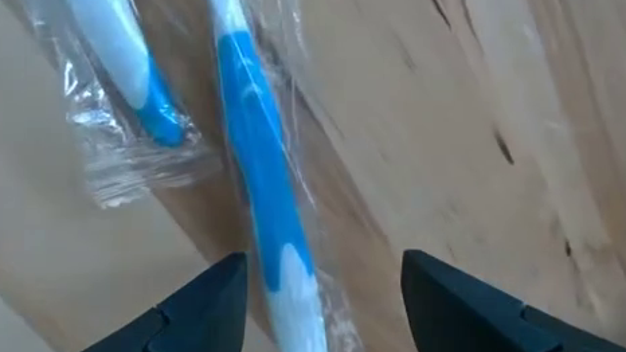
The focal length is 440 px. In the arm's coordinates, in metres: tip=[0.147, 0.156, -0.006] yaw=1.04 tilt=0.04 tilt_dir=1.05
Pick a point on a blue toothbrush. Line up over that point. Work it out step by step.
Blue toothbrush: pixel (262, 206)
Where the gripper would land: (329, 252)
Offset right in the image ≈ -0.017 m
Offset up in the image ≈ 0.018 m
Image right, in the arm's axes = (cos(yaw), sin(yaw)) = (cos(1.04), sin(1.04)) = (0.506, 0.862)
Image up, in the arm's axes = (-sin(yaw), cos(yaw)) = (-0.862, 0.506)
Move = offset right × image right + offset up × image up = -0.017 × (0.506, 0.862) + 0.018 × (-0.862, 0.506) = (-0.024, -0.006) m
Target = tip + move = (0.147, 0.156) + (-0.024, -0.006) = (0.123, 0.150) m
Length of the move = √((-0.024)² + (-0.006)²) = 0.025 m
Lined up before the move (within 0.02 m)? 0.025 ≥ 0.02, so no
